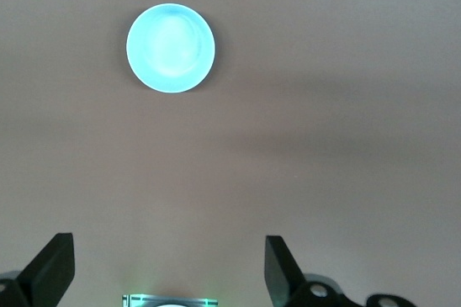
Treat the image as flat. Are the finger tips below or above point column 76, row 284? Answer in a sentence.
In the image, the finger tips are above point column 76, row 284.
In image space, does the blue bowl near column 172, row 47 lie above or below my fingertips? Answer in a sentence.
In the photo, the blue bowl near column 172, row 47 is above the fingertips.
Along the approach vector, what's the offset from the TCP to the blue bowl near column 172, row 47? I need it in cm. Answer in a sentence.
In the pointing direction, the distance still to close between the jaws and the blue bowl near column 172, row 47 is 33.0 cm.
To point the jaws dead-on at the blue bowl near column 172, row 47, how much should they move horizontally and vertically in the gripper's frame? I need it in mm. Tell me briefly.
You'd move 18 mm left and 134 mm up.
